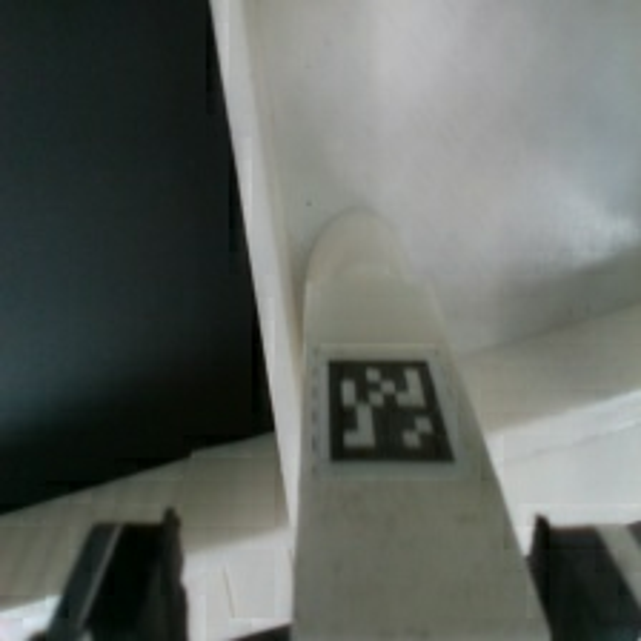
- camera depth of point <465, 442>: 8 centimetres.
- distance from point <133, 64> to point <90, 513>: 9 centimetres.
- camera range to point <133, 64>: 13 centimetres.
